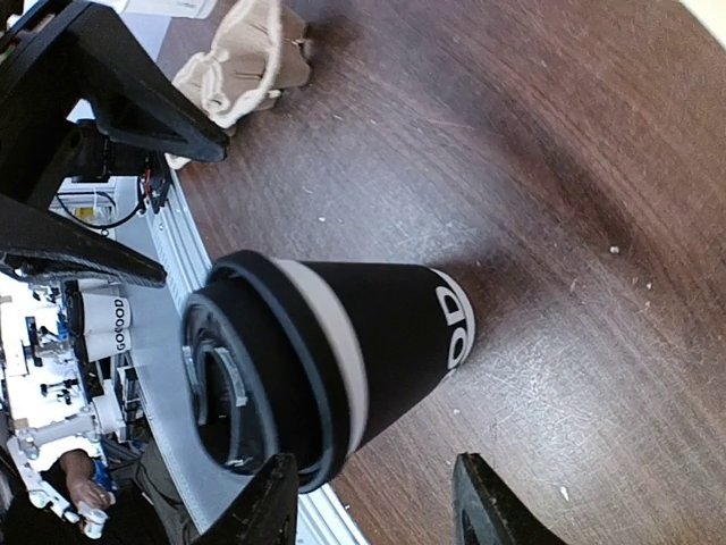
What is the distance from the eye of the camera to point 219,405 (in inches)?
5.19

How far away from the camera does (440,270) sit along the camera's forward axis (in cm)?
20.0

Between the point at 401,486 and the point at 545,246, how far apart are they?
0.182 metres

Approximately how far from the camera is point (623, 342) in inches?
5.48

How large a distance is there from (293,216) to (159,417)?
0.583 m

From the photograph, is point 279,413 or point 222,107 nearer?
point 279,413

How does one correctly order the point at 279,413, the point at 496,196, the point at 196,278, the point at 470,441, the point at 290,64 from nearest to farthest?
the point at 279,413 < the point at 496,196 < the point at 470,441 < the point at 290,64 < the point at 196,278

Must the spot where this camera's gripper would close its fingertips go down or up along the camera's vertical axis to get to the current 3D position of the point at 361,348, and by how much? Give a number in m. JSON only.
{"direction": "up", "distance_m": 0.030}

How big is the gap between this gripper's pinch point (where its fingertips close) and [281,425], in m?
0.029

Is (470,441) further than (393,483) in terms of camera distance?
No

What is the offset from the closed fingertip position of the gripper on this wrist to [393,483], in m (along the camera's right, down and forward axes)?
(0.015, 0.092, 0.145)

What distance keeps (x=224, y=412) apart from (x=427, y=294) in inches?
3.76

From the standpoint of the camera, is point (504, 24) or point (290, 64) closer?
point (504, 24)

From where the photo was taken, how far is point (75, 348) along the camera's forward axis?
0.615 meters

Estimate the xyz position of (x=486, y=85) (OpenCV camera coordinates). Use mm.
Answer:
(58, -91, 170)

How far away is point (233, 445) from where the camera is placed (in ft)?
0.375

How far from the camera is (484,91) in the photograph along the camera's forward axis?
0.171m

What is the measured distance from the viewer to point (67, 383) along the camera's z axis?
2748 mm

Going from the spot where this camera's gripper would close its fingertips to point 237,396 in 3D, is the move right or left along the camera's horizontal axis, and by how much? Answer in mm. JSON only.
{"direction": "left", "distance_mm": 41}

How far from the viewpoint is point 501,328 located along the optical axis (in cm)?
17.9

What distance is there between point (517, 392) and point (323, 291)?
117mm

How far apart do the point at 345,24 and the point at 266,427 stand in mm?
249

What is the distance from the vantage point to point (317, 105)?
0.827 ft

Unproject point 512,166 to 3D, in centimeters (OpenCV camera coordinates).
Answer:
(6.7, -4.8, 16.8)

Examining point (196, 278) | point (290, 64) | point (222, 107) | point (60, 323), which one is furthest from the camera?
point (60, 323)

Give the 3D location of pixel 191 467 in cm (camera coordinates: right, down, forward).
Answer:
(-29.4, 32.7, 53.4)
